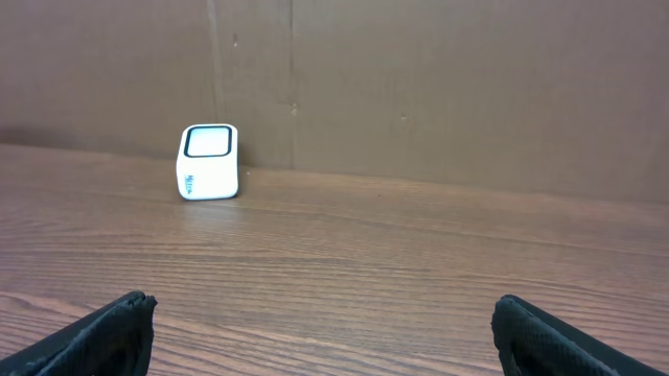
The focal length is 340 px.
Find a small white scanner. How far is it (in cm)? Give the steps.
Location: (207, 178)
Edges: (177, 162), (236, 162)
Size in pixels = 236 − 177 = 59 px
Physical size ≈ 8.8 cm
Distance = focal length × physical size ÷ size in pixels = 340 × 8.8 ÷ 59 = 50.7 cm
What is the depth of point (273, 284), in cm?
36.7
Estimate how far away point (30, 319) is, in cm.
31.3
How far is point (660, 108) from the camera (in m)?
0.509
